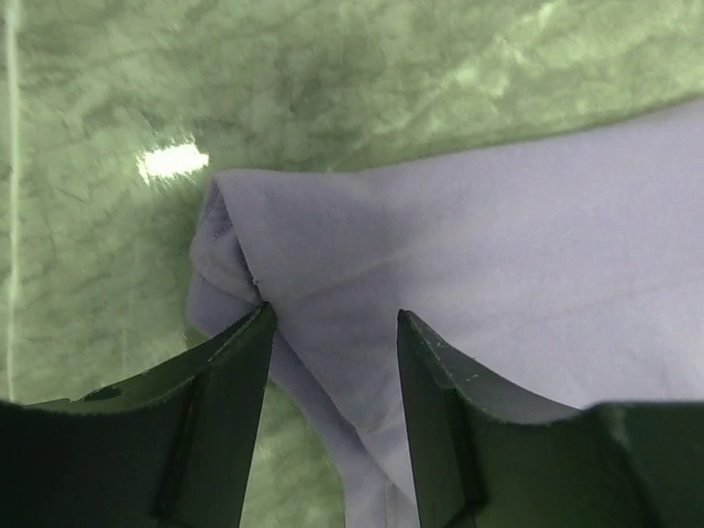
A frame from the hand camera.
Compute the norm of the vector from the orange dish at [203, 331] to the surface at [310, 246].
no orange dish in view
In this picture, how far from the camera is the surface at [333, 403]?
168mm
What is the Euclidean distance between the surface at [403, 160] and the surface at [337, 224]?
33mm
